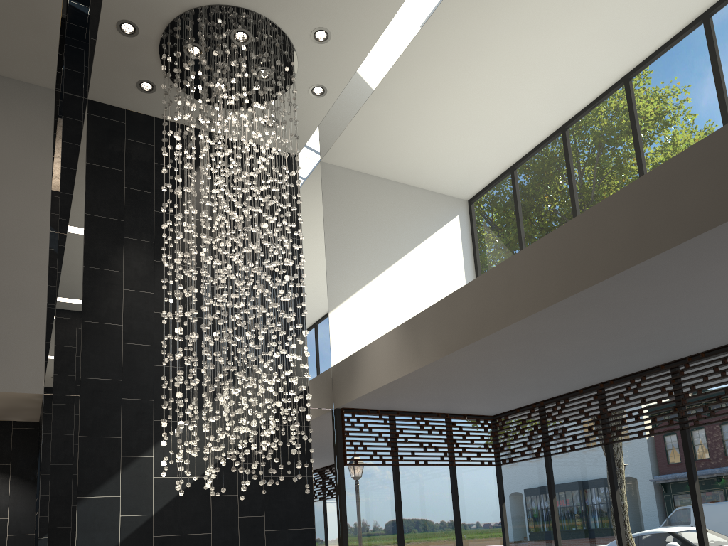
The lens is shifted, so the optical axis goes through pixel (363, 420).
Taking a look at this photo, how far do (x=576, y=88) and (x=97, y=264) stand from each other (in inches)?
210

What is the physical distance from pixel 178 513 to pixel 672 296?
4602mm

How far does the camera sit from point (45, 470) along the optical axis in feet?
17.9

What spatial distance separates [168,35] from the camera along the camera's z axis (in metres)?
5.57

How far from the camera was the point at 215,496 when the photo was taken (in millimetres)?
6128

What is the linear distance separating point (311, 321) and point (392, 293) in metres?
1.25

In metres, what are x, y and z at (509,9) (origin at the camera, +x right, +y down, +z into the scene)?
(1.31, -3.71, 5.53)

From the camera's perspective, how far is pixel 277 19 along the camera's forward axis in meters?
5.48

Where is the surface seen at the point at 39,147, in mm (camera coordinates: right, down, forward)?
(-3159, -2655, 5966)

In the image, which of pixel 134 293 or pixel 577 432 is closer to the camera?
pixel 134 293

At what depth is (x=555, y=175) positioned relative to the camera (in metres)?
7.27

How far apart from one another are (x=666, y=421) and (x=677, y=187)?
3056 mm

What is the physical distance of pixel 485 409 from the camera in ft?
24.6

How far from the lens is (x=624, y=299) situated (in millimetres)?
4107

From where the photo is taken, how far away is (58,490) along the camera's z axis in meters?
5.46

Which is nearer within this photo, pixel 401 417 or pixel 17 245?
pixel 17 245

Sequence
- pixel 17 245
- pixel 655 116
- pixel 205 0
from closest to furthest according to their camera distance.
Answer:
pixel 205 0, pixel 17 245, pixel 655 116

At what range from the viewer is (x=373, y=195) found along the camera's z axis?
7.87 metres

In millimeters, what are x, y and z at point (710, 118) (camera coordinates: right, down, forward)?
(3182, -2772, 5629)

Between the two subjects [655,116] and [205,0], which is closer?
[205,0]

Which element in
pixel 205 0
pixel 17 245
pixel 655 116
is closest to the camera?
pixel 205 0

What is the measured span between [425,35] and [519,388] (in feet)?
11.6

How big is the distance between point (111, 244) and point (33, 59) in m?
1.77
